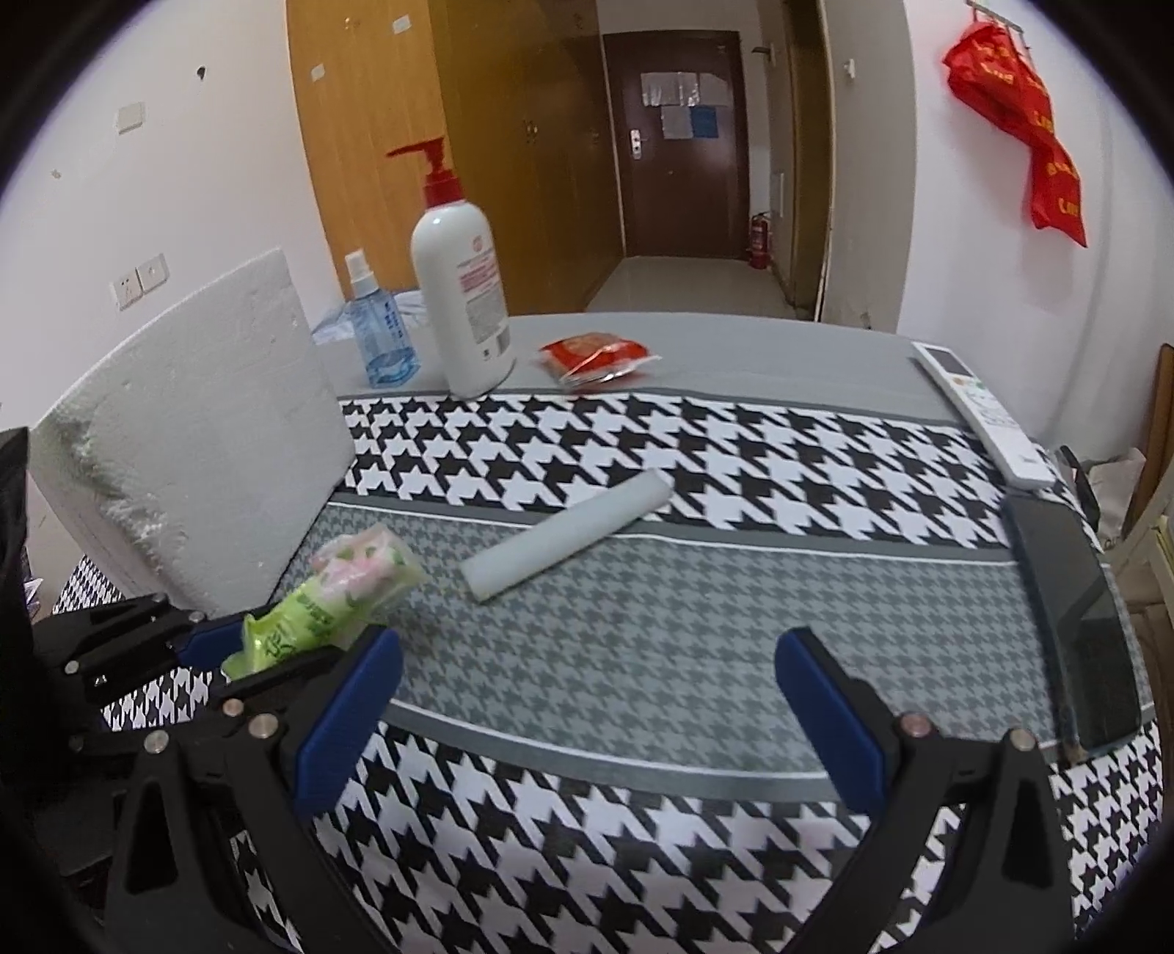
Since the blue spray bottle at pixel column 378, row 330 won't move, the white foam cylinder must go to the left in the image to meet it.
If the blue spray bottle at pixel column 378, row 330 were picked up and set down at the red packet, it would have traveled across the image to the right.
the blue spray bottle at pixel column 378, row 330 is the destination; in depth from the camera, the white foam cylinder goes farther
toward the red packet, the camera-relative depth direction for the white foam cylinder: farther
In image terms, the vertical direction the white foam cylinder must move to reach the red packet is up.
